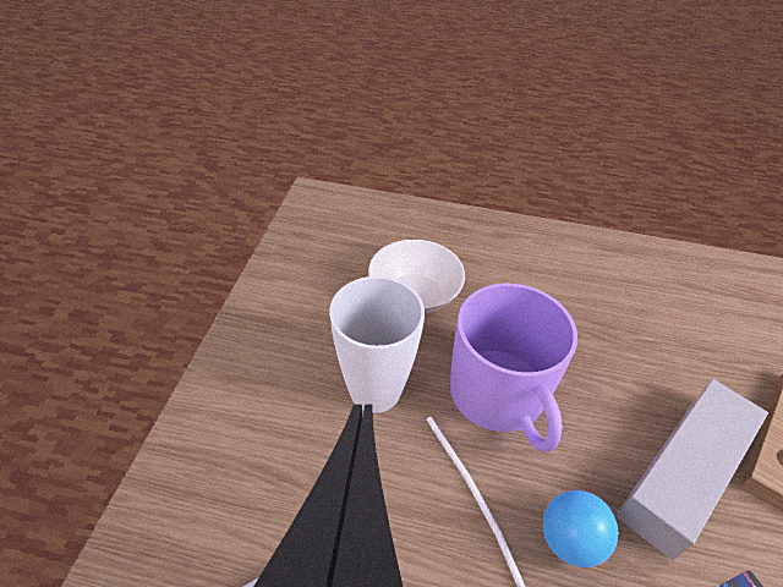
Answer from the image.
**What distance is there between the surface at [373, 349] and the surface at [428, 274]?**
215 mm.

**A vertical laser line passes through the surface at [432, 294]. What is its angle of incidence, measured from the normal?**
0 degrees.

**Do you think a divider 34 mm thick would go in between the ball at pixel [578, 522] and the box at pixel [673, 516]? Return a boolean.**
False

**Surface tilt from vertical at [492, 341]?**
4 degrees.

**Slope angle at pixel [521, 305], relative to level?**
89 degrees.

